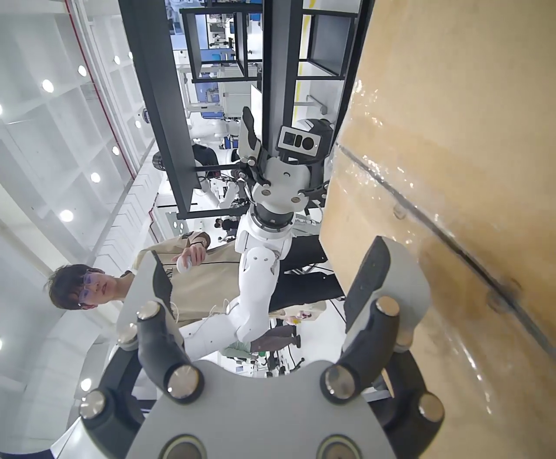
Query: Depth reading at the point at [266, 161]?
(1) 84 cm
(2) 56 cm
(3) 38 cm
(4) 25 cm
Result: 4
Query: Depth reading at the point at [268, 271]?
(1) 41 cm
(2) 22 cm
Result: 1
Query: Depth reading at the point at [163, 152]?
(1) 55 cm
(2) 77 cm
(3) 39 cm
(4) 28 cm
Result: 1
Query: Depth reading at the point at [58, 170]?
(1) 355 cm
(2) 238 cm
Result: 1
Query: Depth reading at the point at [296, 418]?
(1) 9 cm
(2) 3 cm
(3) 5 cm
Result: 3
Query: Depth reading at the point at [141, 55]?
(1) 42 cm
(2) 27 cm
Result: 1
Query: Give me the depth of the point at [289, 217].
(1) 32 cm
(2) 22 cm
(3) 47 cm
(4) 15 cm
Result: 1
